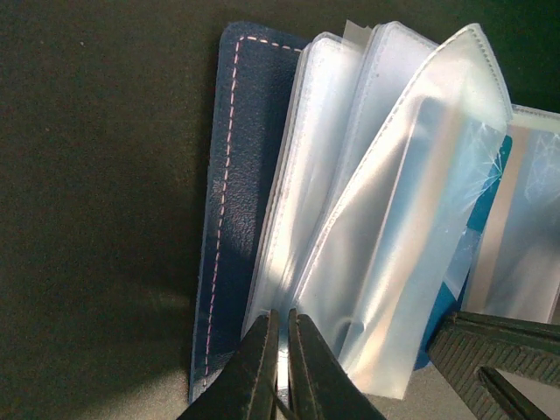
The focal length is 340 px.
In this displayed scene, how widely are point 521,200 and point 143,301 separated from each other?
0.132 metres

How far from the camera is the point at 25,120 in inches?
2.67

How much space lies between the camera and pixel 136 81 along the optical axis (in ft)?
0.246

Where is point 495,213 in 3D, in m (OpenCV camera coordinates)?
(0.076, 0.000, 0.121)

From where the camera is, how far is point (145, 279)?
8.3cm

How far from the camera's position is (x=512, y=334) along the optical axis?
10.5cm

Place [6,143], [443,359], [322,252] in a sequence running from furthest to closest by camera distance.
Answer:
[443,359], [322,252], [6,143]

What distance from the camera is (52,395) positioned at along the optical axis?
0.260ft

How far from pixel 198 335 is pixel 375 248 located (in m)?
0.053

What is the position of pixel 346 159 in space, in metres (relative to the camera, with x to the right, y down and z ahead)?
(0.017, -0.013, 0.086)

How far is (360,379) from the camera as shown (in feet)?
0.347

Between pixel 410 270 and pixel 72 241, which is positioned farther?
pixel 410 270

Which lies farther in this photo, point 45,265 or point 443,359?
point 443,359

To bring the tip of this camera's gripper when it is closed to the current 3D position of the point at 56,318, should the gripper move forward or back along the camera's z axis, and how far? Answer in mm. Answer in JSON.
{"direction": "back", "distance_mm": 19}

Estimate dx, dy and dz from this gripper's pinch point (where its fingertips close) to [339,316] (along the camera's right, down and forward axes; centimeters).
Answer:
(1.6, -0.4, 0.1)

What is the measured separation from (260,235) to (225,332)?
1.12 inches

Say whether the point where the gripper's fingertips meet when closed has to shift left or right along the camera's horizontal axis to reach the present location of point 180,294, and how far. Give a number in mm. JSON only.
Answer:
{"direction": "left", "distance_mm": 26}

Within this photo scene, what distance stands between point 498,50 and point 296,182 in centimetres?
9.4

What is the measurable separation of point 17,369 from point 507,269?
0.518ft

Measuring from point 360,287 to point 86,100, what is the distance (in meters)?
0.082

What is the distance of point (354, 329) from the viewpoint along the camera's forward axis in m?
0.099

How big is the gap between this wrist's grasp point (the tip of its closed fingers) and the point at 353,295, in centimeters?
2.2

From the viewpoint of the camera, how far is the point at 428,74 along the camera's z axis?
87 millimetres

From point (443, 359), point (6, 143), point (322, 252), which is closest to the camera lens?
point (6, 143)

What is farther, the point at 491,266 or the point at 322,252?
the point at 491,266

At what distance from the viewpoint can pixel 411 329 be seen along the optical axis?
110 mm

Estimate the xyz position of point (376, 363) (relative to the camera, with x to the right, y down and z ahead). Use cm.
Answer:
(3.0, 4.7, 10.7)
